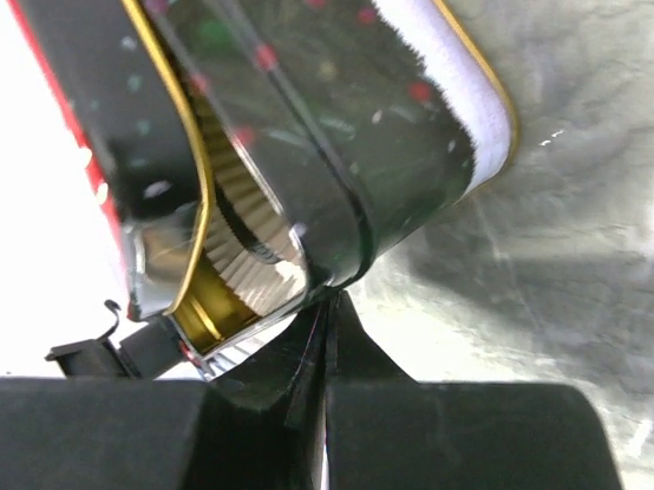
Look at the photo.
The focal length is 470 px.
I want to know how far the surface at (337, 285) is from the camera. Measure in centimeters. Format: JSON
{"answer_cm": 9.6}
What is the depth value of the surface at (615, 240), in centimeters? Format: JSON
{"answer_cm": 8.9}
20 centimeters — is the surface at (522, 216) closer than that to the camera? Format: JSON
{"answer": true}
Farther one, the surface at (479, 33) or the surface at (65, 327)? Format: JSON
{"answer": "surface at (65, 327)"}
Depth to the surface at (405, 90), please. Measure in centimeters. Format: JSON
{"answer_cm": 8.6}
Find the distance between the surface at (290, 180) and the camera. Measure in centimeters. Format: JSON
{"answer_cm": 7.8}
need distance the surface at (337, 285) to the surface at (522, 216)
Measure in centimeters. Format: JSON
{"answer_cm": 4.6}
What's the distance between the surface at (615, 240) and the surface at (65, 327), in centimeters? Format: JSON
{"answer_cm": 85.2}
